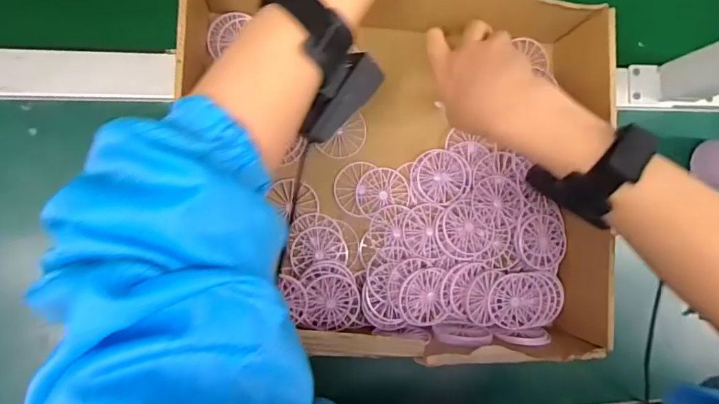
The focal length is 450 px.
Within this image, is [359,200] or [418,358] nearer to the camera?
[418,358]

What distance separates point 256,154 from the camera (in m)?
0.247

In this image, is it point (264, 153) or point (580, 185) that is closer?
point (264, 153)

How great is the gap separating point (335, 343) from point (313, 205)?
0.129 metres

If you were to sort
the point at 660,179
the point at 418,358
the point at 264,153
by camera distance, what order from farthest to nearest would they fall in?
the point at 418,358
the point at 660,179
the point at 264,153

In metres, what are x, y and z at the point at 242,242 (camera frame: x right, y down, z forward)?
(-0.056, 0.019, 0.219)

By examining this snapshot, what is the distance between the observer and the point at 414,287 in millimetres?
399

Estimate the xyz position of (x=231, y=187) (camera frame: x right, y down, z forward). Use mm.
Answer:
(-62, -7, 219)

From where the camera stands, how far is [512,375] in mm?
439

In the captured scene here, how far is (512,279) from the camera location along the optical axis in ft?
1.352

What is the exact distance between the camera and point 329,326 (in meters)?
0.398

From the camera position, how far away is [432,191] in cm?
42.1

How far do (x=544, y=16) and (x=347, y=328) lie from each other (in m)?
0.317

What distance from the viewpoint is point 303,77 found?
26.5 cm

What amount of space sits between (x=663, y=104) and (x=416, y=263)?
1.048ft

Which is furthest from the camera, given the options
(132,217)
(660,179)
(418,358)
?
(418,358)

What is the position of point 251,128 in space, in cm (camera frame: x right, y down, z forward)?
(-5.8, -3.9, 24.4)

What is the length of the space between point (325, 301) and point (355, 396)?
9.6cm

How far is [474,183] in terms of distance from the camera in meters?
0.427

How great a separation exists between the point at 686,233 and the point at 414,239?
202 millimetres

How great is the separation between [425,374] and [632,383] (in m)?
0.190

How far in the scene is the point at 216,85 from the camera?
252 millimetres
